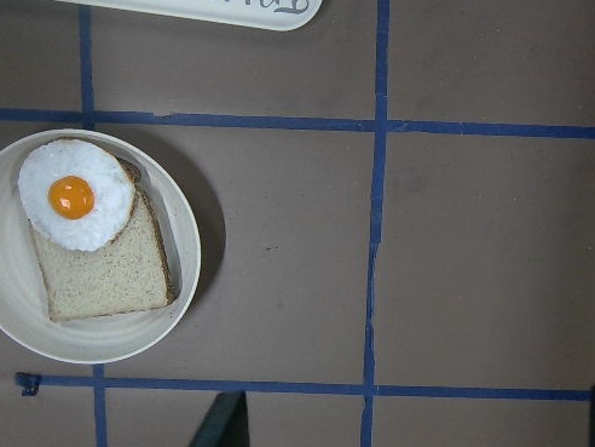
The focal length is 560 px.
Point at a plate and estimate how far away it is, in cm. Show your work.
Location: (15, 291)
Edge pixels: (92, 132), (92, 362)
Apparent span = 362 - 132 = 230 px
Real span ≈ 19.7 cm
Depth = focal length × real span / apparent span = 560 × 19.7 / 230 = 48.0 cm
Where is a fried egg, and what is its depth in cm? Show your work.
Location: (76, 190)
Edge pixels: (22, 167), (127, 220)
Apparent span = √((127 - 22)² + (220 - 167)²) = 118 px
Real span ≈ 9.3 cm
Depth = focal length × real span / apparent span = 560 × 9.3 / 118 = 44.1 cm
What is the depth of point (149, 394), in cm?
51.4
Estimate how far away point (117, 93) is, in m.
0.469
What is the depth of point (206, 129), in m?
0.475
